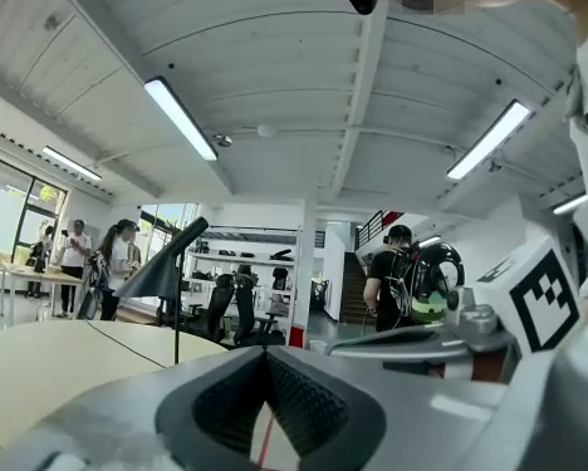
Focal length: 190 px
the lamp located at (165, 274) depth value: 0.35m
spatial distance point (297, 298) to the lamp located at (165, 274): 2.37m
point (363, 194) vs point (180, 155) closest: point (180, 155)
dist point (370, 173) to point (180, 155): 2.57m
